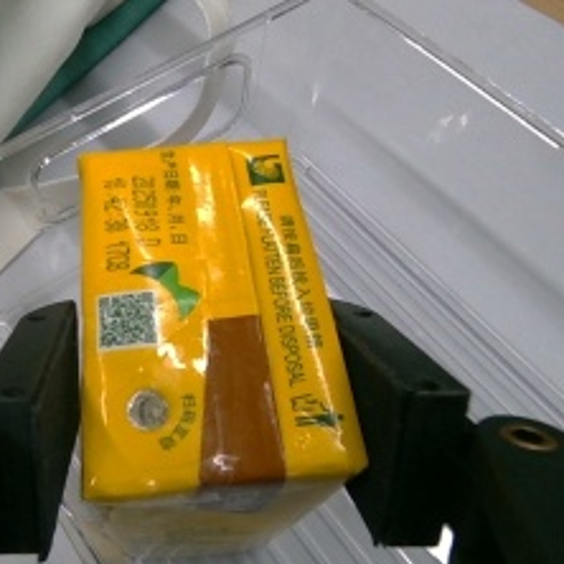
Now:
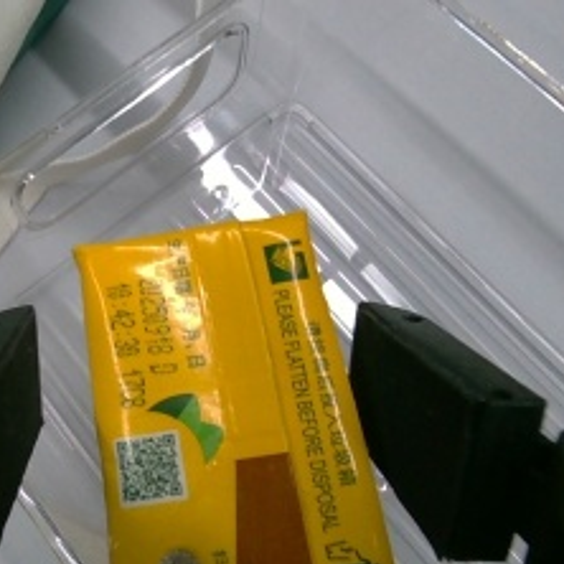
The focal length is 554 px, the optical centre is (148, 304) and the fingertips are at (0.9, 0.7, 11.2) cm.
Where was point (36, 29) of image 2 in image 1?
[70, 75]
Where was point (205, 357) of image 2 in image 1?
[187, 236]
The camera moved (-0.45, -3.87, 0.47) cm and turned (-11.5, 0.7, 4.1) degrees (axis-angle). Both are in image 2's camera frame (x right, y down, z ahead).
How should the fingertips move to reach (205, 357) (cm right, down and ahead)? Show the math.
Match in image 1: (187, 236)
Lens distortion: small
With the camera's turn undone = (187, 236) rotated by (11.5, -0.7, -4.1) degrees = (173, 116)
Disparity in y = 116 - 357 = -241 px
Pixels from centre = 116 - 304 = -188 px
Depth = (focal length * move down - pixels from centre * move ahead) / disparity = (554 * (-3.87) - (-188) * 0.47) / (-241) = (-2143.98 - (-88.36)) / (-241) = -2055.62 / (-241) = 8.5 cm
Right of the camera = (x - centre x) * depth / focal length = (205 - 148) * 8.5 / 554 = 0.9 cm
Down from the camera = (y - centre y) * depth / focal length = (357 - 304) * 8.5 / 554 = 0.8 cm
Offset = (right, down, depth) - fingertips = (0.9, 0.8, 8.5) - (0.9, 0.7, 11.2) = (0.0, 0.1, -2.7) cm
Would the fingertips close on that exact spot? maybe
